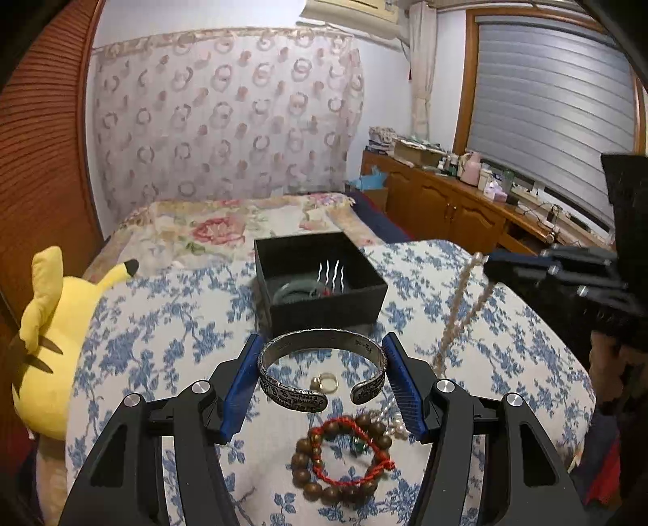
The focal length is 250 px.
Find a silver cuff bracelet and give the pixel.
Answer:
[320, 366]

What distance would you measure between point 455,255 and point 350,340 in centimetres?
42.6

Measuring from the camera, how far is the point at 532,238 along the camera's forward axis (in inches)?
41.66

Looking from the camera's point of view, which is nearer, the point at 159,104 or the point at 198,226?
the point at 198,226

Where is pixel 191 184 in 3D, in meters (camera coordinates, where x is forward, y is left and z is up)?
(1.729, 1.078, 0.737)

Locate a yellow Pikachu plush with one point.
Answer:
(53,336)

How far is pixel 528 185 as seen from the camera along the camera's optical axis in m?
1.21

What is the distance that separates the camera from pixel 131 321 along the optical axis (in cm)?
24.4

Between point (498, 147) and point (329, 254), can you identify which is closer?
point (329, 254)

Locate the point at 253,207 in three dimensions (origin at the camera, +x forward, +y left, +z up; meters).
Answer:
(1.274, 0.380, 0.366)

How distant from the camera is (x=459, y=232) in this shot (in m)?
1.38

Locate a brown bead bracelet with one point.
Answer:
[310, 469]

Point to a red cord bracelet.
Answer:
(352,453)

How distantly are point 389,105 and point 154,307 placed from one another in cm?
251.4

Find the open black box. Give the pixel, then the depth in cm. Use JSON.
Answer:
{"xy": [324, 310], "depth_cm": 25.1}

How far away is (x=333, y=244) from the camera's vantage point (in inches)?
14.02

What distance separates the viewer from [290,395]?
9.0 cm

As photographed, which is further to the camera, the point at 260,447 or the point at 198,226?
the point at 198,226

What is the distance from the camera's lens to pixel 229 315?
280mm

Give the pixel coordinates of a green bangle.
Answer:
[292, 293]

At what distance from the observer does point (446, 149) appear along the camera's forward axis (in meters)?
1.74

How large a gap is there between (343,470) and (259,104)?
7.038 ft

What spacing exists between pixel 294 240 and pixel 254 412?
22.2cm
